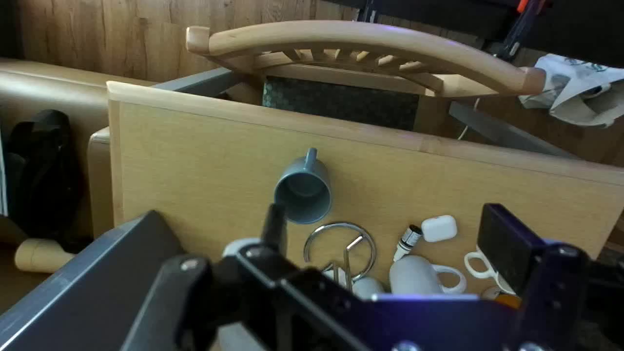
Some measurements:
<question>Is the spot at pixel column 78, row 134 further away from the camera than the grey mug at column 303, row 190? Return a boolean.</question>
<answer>true</answer>
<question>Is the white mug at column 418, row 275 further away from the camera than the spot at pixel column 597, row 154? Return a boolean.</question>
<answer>false</answer>
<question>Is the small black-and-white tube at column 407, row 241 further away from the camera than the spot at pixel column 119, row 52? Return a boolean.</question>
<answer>false</answer>
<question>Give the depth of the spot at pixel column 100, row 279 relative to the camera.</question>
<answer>approximately 47.6 cm</answer>
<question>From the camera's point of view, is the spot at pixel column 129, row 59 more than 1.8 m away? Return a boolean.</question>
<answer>false</answer>
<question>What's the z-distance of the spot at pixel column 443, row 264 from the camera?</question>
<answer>approximately 68.0 cm</answer>
